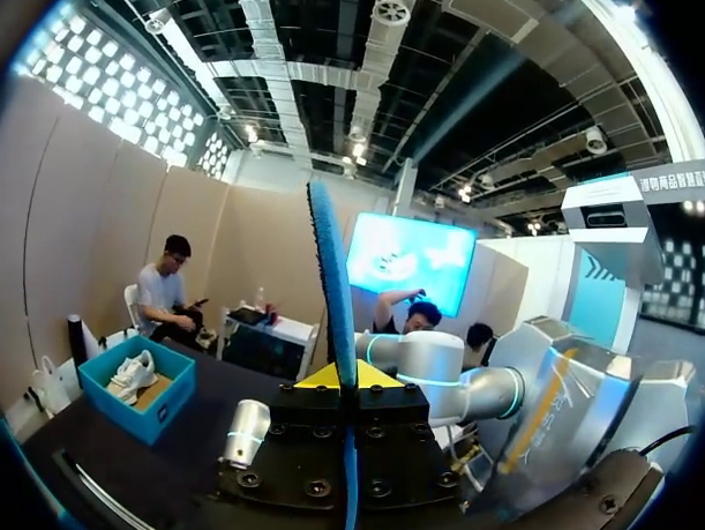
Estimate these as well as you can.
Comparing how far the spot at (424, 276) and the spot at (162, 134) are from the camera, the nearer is the spot at (424, 276).
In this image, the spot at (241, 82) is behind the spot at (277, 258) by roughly 4.9 ft.
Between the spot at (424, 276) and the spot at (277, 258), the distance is 4.8 ft.
